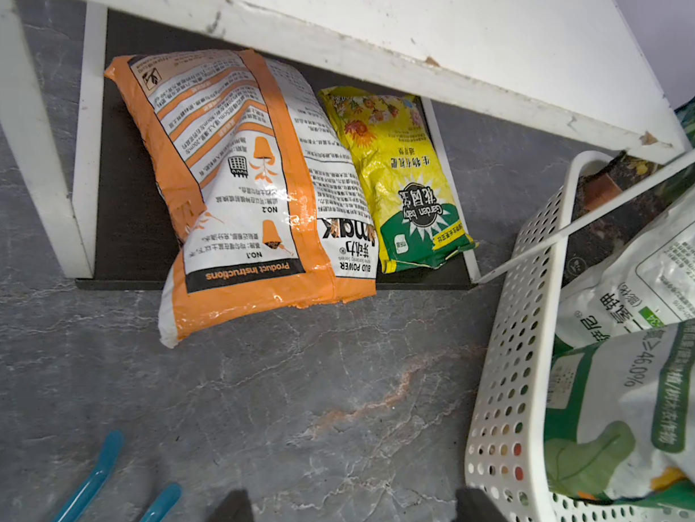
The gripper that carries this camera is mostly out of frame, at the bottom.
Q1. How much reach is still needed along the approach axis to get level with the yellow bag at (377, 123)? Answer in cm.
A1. around 25.1cm

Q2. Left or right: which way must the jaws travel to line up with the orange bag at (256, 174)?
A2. left

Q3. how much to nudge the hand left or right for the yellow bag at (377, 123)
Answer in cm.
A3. 2.1cm right

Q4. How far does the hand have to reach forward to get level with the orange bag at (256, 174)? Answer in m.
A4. around 0.139m

